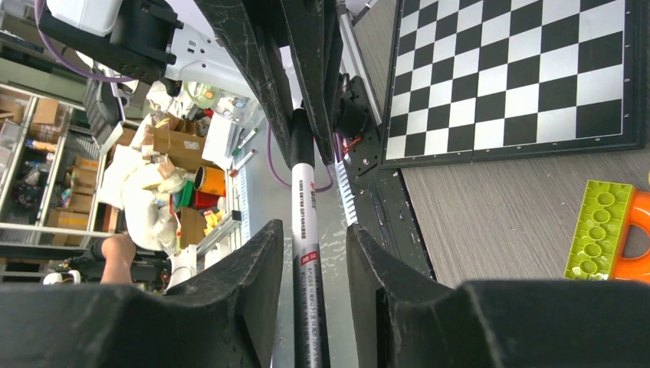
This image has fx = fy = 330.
which direction should the gripper slide sideways so it gets farther from the chequered board @ (x=510, y=86)?
left
Need to move the gripper toward the lime-green studded brick @ (x=601, y=225) — which way sideways should it go?
right
To get the chequered board @ (x=510, y=86) onto the lime-green studded brick @ (x=601, y=225), is the required image direction down or up?
down
